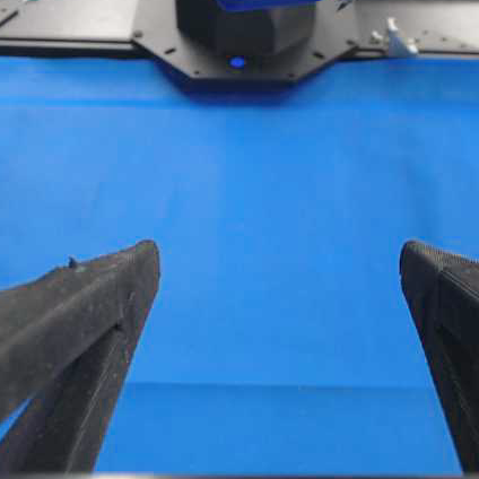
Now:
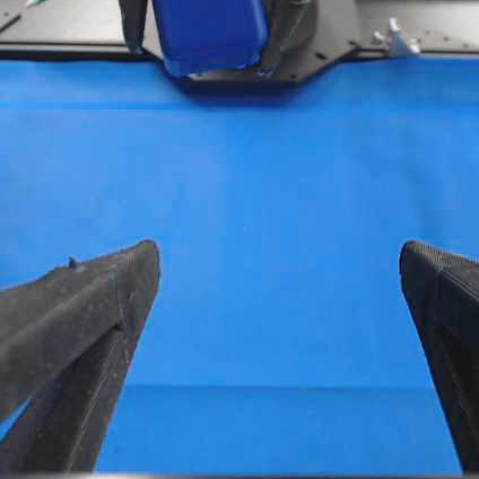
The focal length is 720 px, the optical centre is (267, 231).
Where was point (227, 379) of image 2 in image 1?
[225, 378]
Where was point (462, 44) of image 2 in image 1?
[460, 45]
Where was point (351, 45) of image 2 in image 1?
[350, 45]
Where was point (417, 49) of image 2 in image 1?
[415, 49]
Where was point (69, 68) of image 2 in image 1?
[66, 65]
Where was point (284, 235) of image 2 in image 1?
[282, 234]
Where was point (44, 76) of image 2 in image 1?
[41, 73]
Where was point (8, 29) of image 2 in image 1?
[5, 25]
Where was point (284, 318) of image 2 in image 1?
[281, 317]
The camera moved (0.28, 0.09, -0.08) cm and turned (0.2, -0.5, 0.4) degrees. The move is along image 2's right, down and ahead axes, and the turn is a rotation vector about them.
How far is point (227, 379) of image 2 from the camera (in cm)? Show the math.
In image 1: (225, 378)
Lens distortion: small
Corrected for the turn = (225, 378) rotated by (-0.2, 0.5, -0.4) degrees = (232, 381)
Shift in x = 232 − 227 = 5 px, too small to triangulate
Depth ≈ 42.6 cm
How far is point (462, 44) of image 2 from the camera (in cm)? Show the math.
In image 1: (460, 45)
Lens distortion: small
Corrected for the turn = (460, 45) rotated by (-0.2, 0.5, -0.4) degrees = (465, 46)
Shift in x = 465 − 462 = 3 px, too small to triangulate
Depth ≈ 67.3 cm
